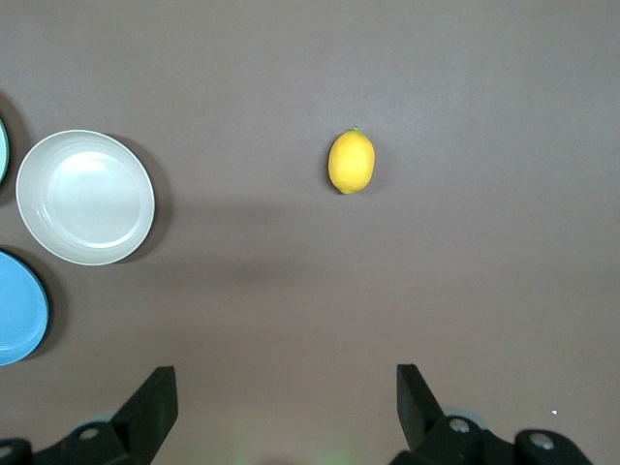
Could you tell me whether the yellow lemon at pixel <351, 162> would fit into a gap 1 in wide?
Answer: no
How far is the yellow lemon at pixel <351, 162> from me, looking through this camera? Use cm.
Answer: 50.0 cm
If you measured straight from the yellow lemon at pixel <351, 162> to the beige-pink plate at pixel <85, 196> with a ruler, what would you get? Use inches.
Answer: 15.8 in
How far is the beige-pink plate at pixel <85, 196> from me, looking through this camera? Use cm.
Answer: 56.3 cm
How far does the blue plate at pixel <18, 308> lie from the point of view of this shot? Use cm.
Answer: 59.3 cm
